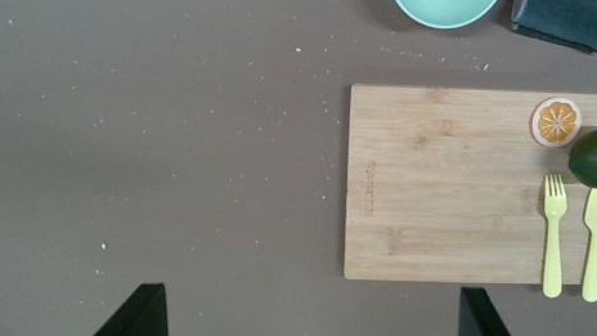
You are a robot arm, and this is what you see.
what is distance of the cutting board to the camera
57.2 centimeters.

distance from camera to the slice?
55.6 centimeters.

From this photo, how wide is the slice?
5.5 centimeters.

